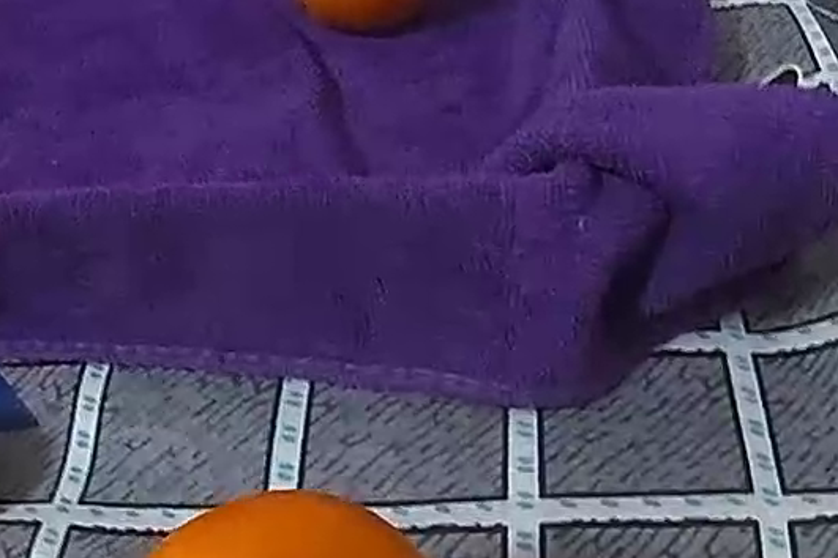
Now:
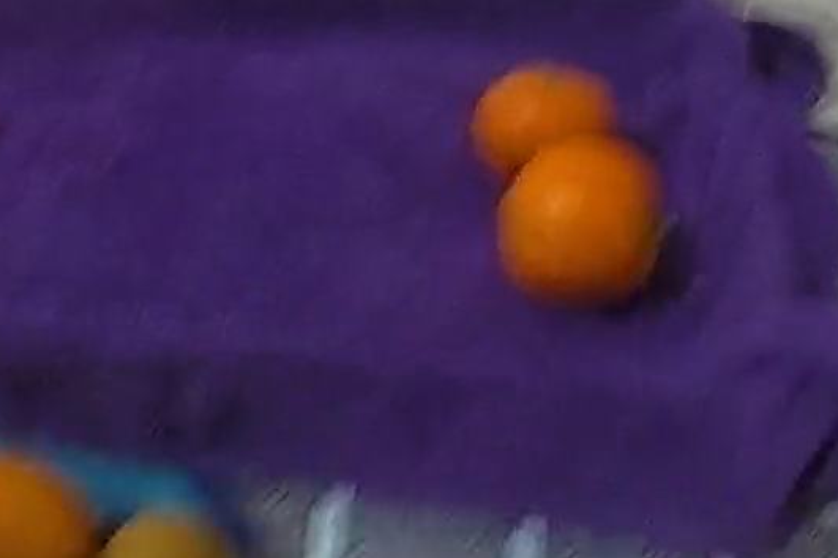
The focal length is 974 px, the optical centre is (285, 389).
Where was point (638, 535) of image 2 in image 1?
[429, 378]
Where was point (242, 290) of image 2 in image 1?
[41, 170]
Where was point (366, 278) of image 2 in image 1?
[168, 141]
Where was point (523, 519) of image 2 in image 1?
[292, 371]
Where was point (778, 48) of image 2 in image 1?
out of view
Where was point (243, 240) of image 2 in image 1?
[53, 122]
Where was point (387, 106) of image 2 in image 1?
out of view
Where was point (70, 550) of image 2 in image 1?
out of view
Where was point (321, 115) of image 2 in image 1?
out of view
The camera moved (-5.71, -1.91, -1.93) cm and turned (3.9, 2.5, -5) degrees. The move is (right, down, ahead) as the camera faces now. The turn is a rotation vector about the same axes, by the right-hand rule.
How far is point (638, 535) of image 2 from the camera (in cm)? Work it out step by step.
In image 1: (429, 378)
Lens distortion: too large to triangulate
Depth ~ 19.6 cm
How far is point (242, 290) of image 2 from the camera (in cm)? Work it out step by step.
In image 1: (41, 170)
Lens distortion: too large to triangulate
Depth ~ 26.0 cm
